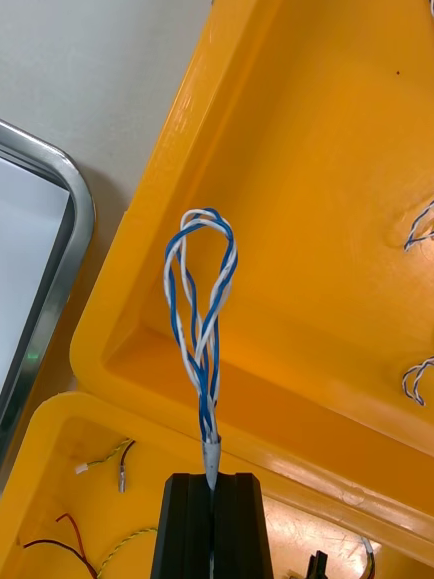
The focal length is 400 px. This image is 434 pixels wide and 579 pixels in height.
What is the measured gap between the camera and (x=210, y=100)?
0.547 ft

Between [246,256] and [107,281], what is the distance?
94 millimetres

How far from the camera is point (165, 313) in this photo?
0.846ft

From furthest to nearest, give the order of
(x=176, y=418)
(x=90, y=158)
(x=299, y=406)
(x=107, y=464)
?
(x=107, y=464) > (x=299, y=406) > (x=90, y=158) > (x=176, y=418)

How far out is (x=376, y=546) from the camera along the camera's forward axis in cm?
29.8

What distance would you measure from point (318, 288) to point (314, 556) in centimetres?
21.4

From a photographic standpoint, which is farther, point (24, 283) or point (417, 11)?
point (24, 283)

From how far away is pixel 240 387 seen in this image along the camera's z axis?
245 millimetres

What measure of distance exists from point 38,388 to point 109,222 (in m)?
0.130

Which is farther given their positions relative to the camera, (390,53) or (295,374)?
(295,374)

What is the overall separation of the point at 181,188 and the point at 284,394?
0.153 m

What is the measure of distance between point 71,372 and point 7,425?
0.164ft

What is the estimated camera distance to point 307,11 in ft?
0.700

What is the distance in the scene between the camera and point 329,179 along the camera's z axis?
234 millimetres

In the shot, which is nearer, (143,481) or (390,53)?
(390,53)

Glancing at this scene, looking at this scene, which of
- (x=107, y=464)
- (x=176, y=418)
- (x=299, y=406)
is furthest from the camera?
(x=107, y=464)

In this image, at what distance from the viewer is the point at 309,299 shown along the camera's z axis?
25.2cm

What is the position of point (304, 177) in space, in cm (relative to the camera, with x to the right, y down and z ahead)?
(5.2, -6.6, 23.4)

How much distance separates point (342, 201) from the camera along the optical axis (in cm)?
23.7

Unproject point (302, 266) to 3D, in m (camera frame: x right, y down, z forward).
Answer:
(0.053, -0.014, 0.247)

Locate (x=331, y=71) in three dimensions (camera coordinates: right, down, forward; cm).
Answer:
(6.4, -12.2, 22.0)

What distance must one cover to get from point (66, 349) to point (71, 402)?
0.073m

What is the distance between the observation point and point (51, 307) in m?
0.227
